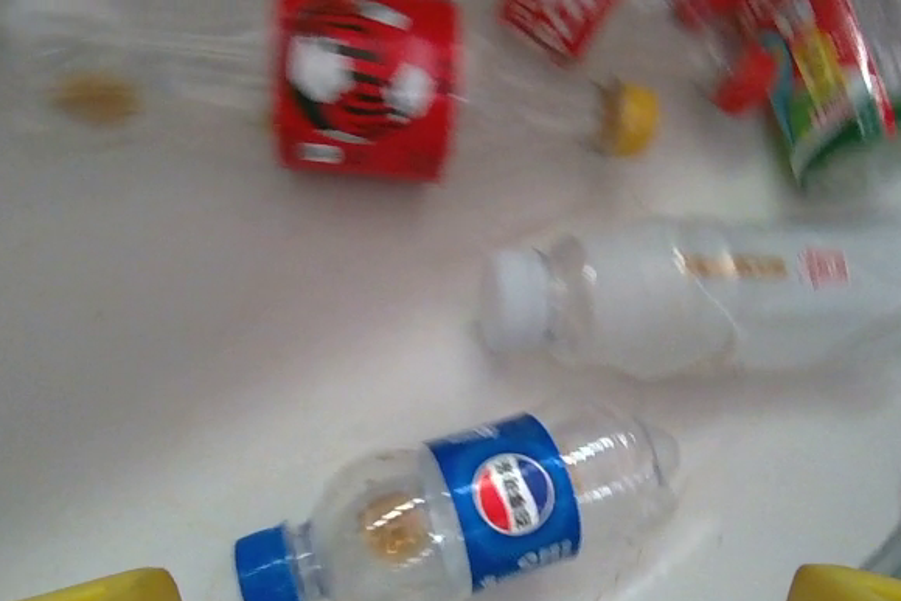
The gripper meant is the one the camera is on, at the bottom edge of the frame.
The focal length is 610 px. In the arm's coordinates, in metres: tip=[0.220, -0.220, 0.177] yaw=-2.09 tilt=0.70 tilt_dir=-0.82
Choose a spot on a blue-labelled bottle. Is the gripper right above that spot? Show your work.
Blue-labelled bottle: pixel (473, 513)
Spot straight below the gripper: (403, 550)
Gap right in the picture: about 0.022 m
Gap up in the picture: about 0.012 m
Picture right, in the arm's axes = (cos(yaw), sin(yaw)) = (cos(-2.09), sin(-2.09)) = (-0.496, -0.868)
Picture up, in the arm's axes = (-sin(yaw), cos(yaw)) = (0.868, -0.496)
Move = gap right * picture right + gap up * picture up = 0.022 * (-0.496, -0.868) + 0.012 * (0.868, -0.496) = (0.000, -0.025) m
Goal = tip + move = (0.220, -0.220) + (0.000, -0.025) = (0.220, -0.245) m
Distance to move = sqrt(0.000^2 + (-0.025)^2) = 0.025 m
Lined up (within 0.02 m)? 0.025 >= 0.02, so no
